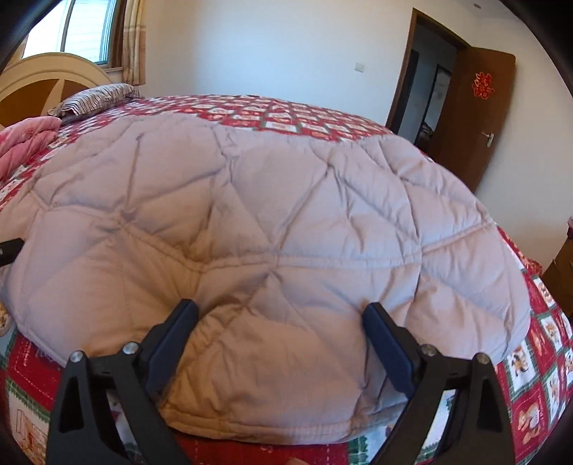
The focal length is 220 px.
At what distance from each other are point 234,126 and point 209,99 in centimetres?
64.1

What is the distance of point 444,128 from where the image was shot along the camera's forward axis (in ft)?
5.796

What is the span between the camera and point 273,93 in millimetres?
1694

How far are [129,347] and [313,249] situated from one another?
10.6 cm

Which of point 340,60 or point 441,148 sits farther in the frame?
point 441,148

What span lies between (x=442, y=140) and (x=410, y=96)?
168.9 cm

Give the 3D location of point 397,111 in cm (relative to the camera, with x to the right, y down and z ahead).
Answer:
(205.3, -231.2, 290.2)

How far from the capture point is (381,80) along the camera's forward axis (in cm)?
155.1

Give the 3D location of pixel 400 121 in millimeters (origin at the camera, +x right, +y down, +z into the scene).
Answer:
(2126, -2175, 3004)

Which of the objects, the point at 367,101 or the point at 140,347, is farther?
the point at 367,101

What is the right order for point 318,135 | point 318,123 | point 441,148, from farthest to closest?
point 441,148 → point 318,123 → point 318,135

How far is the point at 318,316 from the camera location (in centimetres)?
10.4

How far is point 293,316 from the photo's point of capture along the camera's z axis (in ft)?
0.338

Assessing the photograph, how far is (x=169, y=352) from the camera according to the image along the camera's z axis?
0.076 metres

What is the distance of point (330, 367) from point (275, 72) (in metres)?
2.187

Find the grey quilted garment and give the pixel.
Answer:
(272, 229)

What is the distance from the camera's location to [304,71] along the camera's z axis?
154.8 centimetres

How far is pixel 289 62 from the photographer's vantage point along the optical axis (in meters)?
1.483
